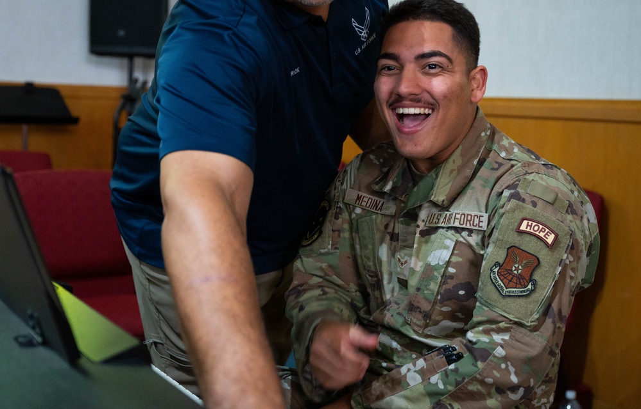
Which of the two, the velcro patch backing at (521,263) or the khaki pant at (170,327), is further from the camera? The khaki pant.
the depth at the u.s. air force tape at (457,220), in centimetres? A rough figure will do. 173 centimetres.
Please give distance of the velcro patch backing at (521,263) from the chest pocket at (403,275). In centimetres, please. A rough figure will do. 26 centimetres.
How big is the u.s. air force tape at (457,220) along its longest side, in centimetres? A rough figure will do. 11 centimetres.
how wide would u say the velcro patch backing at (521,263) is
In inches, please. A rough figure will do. 5 inches.
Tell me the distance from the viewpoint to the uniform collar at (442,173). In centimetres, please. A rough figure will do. 177 centimetres.
